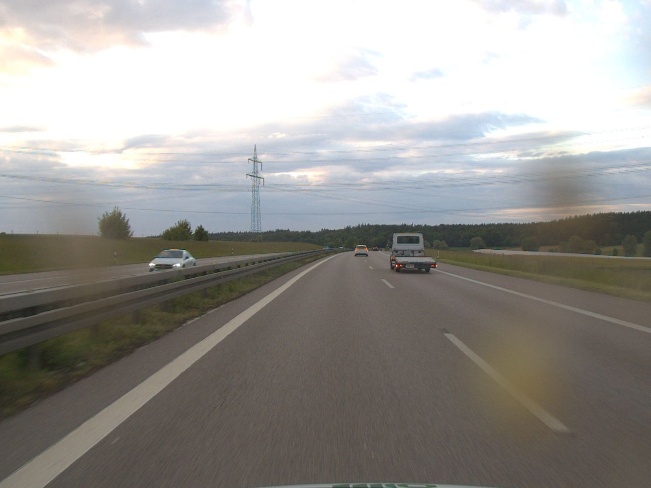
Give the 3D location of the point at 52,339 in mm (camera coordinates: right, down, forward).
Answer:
(-3190, 1064, 7823)

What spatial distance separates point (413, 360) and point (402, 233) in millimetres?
30520

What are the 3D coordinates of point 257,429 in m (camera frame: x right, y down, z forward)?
(-0.57, 1.49, 5.57)

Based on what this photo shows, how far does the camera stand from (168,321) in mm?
12713

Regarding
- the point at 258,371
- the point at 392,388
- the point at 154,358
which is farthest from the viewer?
the point at 154,358

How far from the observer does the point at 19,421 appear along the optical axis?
19.1ft

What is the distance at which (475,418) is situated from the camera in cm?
587

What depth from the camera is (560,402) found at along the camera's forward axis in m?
6.51

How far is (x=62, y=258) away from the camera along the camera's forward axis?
53899mm

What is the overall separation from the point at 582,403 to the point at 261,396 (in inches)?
126

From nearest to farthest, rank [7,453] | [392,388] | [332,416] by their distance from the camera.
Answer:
1. [7,453]
2. [332,416]
3. [392,388]

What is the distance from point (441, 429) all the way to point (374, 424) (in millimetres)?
573

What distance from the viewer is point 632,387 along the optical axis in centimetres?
722

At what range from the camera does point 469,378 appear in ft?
24.8

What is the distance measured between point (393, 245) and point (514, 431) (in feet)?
114

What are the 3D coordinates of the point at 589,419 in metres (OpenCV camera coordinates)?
(2.41, 1.52, 5.92)

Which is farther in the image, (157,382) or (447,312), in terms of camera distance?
(447,312)

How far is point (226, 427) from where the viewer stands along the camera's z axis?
555 cm

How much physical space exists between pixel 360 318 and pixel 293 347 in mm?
4017

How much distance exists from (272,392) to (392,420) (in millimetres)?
1579

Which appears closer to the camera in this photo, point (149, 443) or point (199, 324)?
point (149, 443)

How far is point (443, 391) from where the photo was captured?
6.98 m
